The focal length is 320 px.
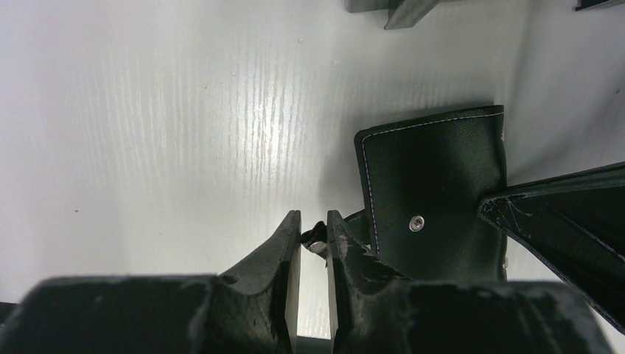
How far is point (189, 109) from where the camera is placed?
0.587ft

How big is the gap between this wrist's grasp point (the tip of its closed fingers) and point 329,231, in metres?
0.03

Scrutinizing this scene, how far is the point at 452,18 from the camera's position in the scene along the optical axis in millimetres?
156

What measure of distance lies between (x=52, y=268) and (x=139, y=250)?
0.223 feet

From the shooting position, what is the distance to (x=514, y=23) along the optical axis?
0.508 feet

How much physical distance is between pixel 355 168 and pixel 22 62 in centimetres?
19.8

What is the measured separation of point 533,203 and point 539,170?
0.122 ft

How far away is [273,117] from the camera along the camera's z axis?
6.96 inches

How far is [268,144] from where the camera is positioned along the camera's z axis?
0.594ft

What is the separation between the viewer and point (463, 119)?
0.510 feet

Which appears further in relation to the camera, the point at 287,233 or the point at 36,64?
the point at 36,64

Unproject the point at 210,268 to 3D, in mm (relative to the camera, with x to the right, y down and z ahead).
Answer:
(-70, 59, 207)

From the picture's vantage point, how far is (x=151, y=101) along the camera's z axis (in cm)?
17.9

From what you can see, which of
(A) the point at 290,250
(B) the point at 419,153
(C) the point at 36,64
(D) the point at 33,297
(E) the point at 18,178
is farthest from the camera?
(E) the point at 18,178

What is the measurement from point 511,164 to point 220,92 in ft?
0.54

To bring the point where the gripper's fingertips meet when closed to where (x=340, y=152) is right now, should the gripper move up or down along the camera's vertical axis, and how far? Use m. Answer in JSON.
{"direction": "up", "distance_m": 0.033}

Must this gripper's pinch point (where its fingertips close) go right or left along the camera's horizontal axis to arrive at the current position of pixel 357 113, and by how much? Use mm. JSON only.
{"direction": "right", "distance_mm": 23}

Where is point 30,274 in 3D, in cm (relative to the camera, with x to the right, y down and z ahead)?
(-20.0, 6.7, 22.0)

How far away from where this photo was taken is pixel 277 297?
61 millimetres

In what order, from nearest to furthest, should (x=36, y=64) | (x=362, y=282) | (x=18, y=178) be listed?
(x=362, y=282), (x=36, y=64), (x=18, y=178)

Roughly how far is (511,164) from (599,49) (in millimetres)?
67

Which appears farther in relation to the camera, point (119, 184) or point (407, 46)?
point (119, 184)

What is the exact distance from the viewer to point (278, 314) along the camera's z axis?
2.45 inches

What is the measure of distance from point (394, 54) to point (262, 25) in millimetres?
70

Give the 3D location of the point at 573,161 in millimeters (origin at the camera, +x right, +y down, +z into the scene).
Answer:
(139, -9, 171)

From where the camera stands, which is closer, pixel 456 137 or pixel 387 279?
pixel 387 279

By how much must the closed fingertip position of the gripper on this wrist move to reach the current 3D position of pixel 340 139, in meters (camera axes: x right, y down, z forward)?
(0.014, -0.040, 0.028)
